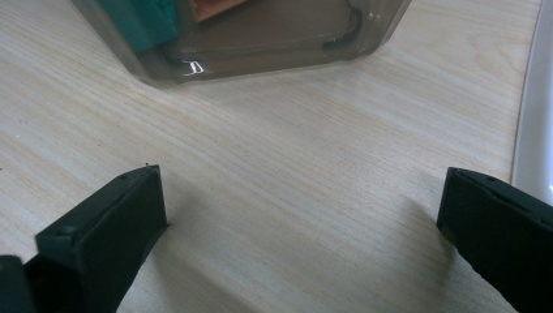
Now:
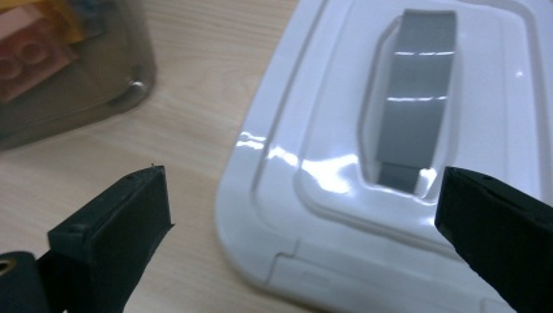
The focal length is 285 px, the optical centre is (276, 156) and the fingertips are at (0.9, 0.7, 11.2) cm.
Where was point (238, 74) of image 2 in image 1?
[491, 40]
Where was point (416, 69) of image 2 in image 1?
out of view
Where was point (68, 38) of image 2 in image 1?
out of view
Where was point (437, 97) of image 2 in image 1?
out of view
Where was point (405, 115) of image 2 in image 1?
out of view
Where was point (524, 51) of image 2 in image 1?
out of view
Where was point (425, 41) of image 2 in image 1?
out of view
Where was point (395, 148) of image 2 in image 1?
out of view
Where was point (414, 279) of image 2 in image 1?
out of view
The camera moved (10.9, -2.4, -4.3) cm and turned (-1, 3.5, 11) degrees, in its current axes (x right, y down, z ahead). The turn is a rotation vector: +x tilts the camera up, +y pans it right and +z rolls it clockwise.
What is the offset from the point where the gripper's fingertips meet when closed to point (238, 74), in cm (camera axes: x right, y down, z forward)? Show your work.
Match in image 1: (491, 40)
Lens distortion: small
With the camera's turn undone = (491, 40) rotated by (1, -3.5, -11) degrees = (441, 3)
Disparity in x = 441 - 238 = 203 px
Pixels from centre = 441 - 276 = 165 px
Depth = (focal length * move right - pixels from centre * move ahead) / disparity = (285 * 10.9 - 165 * (-4.3)) / 203 = (3106.5 - (-709.5)) / 203 = 3816 / 203 = 18.8 cm
Right of the camera = (x - centre x) * depth / focal length = (238 - 276) * 18.8 / 285 = -2.5 cm
Down from the camera = (y - centre y) * depth / focal length = (74 - 156) * 18.8 / 285 = -5.4 cm
From the fingertips = (right, down, depth) - fingertips = (-2.5, -5.4, 18.8) - (0.9, 0.7, 11.2) = (-3.4, -6.1, 7.6) cm
Is that point where the fingertips would close? no
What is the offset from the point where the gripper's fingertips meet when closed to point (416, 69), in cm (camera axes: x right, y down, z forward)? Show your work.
Match in image 1: out of view, so can't triangulate
Depth by eye ~ 13.9 cm
Right of the camera = (x - centre x) * depth / focal length = (416 - 276) * 13.9 / 285 = 6.8 cm
Down from the camera = (y - centre y) * depth / focal length = (69 - 156) * 13.9 / 285 = -4.2 cm
From the fingertips = (right, down, depth) - fingertips = (6.8, -4.2, 13.9) - (0.9, 0.7, 11.2) = (5.9, -4.9, 2.7) cm
Is that point where the fingertips would close? no
